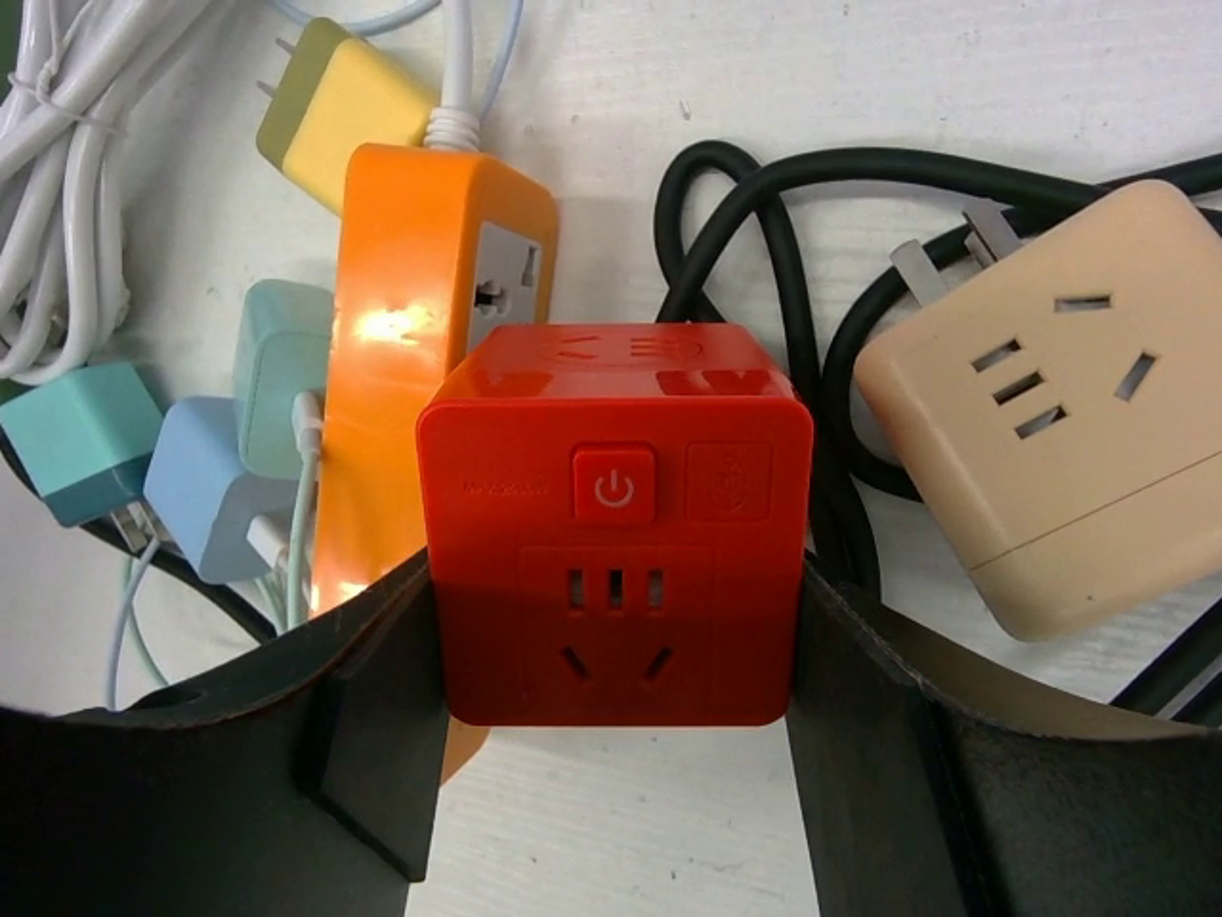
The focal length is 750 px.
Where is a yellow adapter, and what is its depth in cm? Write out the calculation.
Location: (340, 96)
Endpoints: (293, 180), (383, 56)
Apparent size = √((383 − 293)² + (180 − 56)²) = 153 px
Actual size ≈ 4.1 cm
Depth = focal length × actual size / apparent size = 750 × 4.1 / 153 = 20.1 cm
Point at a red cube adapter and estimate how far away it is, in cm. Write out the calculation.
Location: (617, 469)
Endpoints: (426, 525), (804, 525)
Apparent size = 804 − 426 = 378 px
Actual size ≈ 5.8 cm
Depth = focal length × actual size / apparent size = 750 × 5.8 / 378 = 11.5 cm
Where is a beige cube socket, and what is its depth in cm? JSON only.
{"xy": [1045, 402], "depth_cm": 11.8}
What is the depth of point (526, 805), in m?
0.236
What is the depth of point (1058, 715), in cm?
6.5
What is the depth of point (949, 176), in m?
0.160
